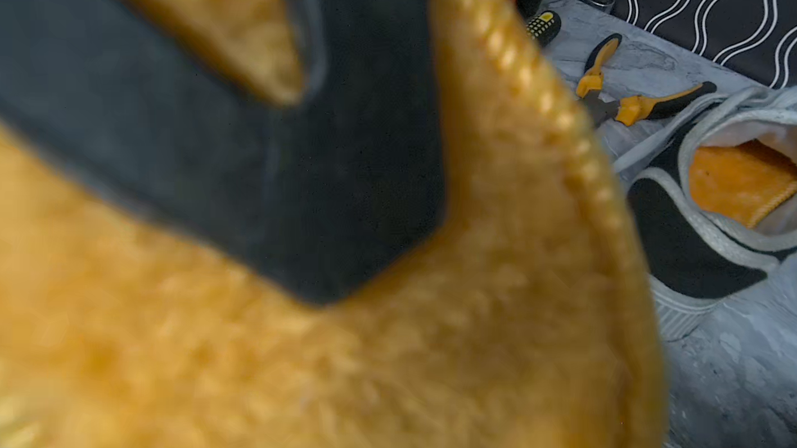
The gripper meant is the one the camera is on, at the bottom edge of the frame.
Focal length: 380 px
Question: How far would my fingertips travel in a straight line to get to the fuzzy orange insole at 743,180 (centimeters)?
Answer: Around 26.2 cm to the fuzzy orange insole at 743,180.

